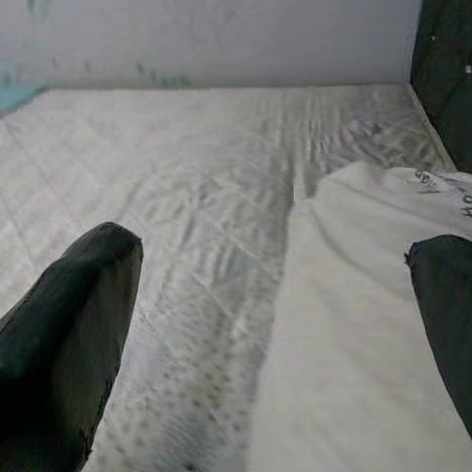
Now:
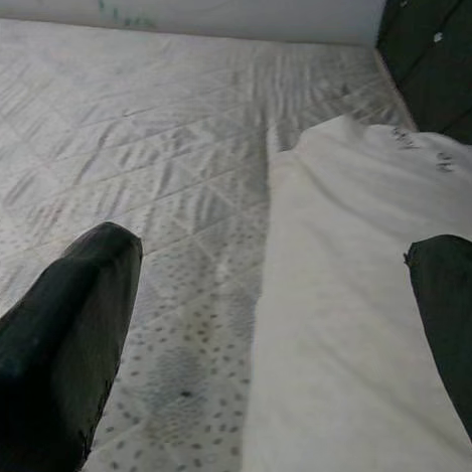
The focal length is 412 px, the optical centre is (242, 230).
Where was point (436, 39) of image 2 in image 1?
[466, 72]
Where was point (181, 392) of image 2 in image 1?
[186, 466]
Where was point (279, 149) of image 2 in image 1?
[304, 196]
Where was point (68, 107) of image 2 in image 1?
[104, 166]
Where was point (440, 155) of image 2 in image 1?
[466, 198]
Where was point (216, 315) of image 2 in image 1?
[229, 378]
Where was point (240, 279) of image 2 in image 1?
[256, 337]
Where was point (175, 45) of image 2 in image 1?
[208, 99]
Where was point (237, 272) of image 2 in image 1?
[254, 329]
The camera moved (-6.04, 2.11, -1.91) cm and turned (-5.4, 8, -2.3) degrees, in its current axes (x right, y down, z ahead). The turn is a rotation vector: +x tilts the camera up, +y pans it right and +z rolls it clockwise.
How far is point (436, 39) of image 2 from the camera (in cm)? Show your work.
Match in image 1: (466, 72)
Lens distortion: small
Without the rotation = (466, 72) rotated by (5.4, -8, 2.3) degrees = (410, 46)
Shift in x = 410 - 436 = -26 px
Pixels from centre = 410 - 242 = 168 px
Depth = (focal length * move right - pixels from centre * move ahead) / shift = (412 * (-6.04) - 168 * (-1.91)) / (-26) = (-2488.48 - (-320.88)) / (-26) = -2167.6 / (-26) = 83.4 cm
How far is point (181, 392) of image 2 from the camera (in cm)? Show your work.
Match in image 1: (186, 466)
Lens distortion: small
Without the rotation = (186, 466) rotated by (5.4, -8, 2.3) degrees = (121, 420)
Shift in x = 121 - 181 = -60 px
Pixels from centre = 121 - 242 = -121 px
Depth = (focal length * move right - pixels from centre * move ahead) / shift = (412 * (-6.04) - (-121) * (-1.91)) / (-60) = (-2488.48 - 231.11) / (-60) = -2719.59 / (-60) = 45.3 cm
